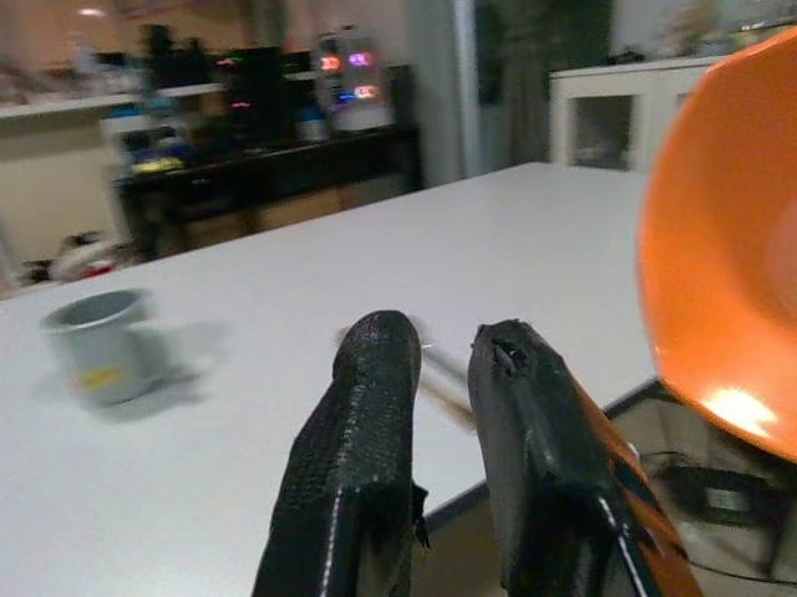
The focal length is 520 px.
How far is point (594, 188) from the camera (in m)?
0.873
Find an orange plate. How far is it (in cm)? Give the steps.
Position in the image: (717, 235)
Endpoints: (717, 65), (717, 424)
Apparent span = 424 - 65 = 359 px
True span ~ 14.4 cm
Depth = focal length * true span / apparent span = 520 * 14.4 / 359 = 20.9 cm
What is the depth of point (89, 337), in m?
0.394
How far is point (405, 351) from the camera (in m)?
0.081
